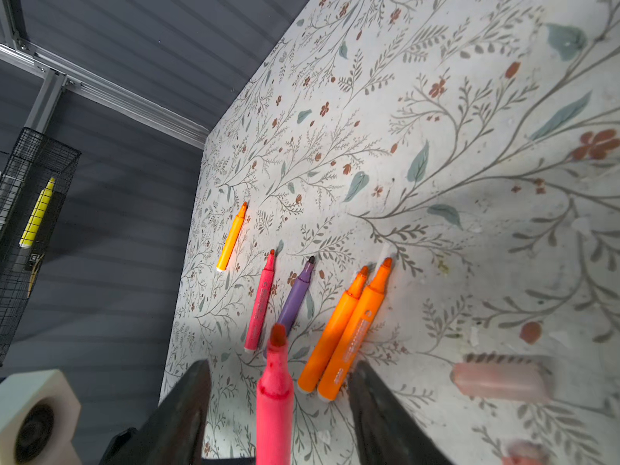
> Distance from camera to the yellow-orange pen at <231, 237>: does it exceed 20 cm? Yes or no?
yes
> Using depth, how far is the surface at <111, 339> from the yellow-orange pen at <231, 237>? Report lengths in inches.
16.0
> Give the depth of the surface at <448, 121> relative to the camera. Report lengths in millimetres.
206
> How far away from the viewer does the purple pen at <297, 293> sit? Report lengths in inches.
10.8
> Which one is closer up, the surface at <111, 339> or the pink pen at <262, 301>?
pink pen at <262, 301>
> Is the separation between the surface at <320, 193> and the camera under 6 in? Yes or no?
no
